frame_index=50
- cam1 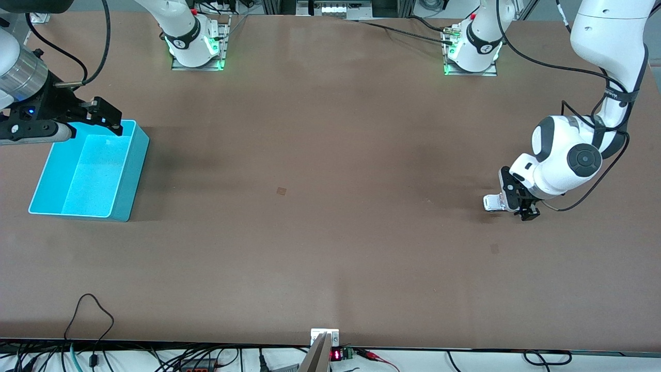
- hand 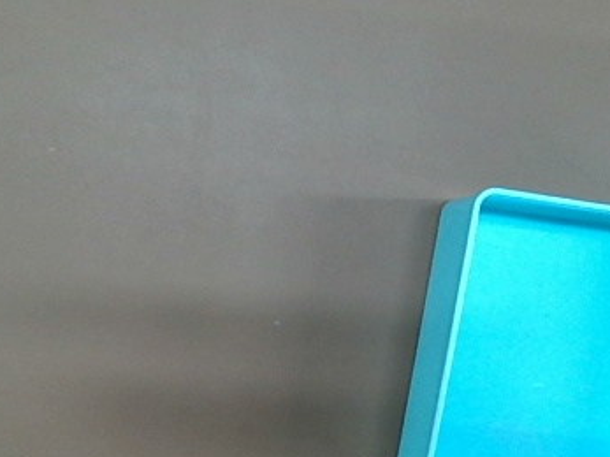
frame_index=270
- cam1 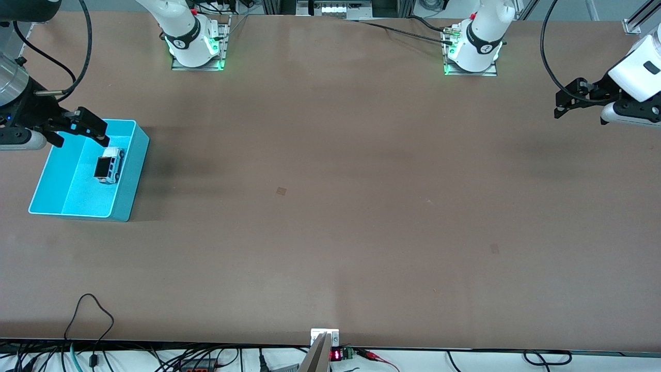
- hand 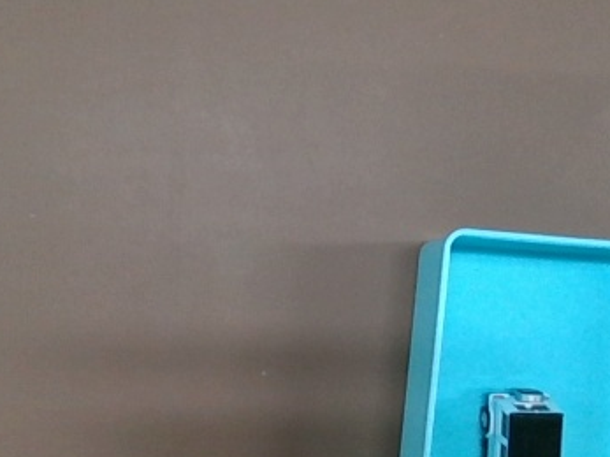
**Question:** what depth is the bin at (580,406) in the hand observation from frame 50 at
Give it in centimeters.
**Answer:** 61.4 centimetres

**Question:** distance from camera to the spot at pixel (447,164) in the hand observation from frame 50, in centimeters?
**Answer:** 59.0 centimetres

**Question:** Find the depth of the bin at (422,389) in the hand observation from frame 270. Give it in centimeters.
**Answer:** 52.2 centimetres

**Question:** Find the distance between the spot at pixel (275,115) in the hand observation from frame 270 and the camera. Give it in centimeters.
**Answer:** 57.8 centimetres

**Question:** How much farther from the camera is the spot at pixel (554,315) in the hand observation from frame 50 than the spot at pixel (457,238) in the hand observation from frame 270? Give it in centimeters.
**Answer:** 10.1 centimetres

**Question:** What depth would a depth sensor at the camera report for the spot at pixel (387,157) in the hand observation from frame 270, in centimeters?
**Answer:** 58.6 centimetres

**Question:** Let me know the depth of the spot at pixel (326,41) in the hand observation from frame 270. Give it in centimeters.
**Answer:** 58.3 centimetres

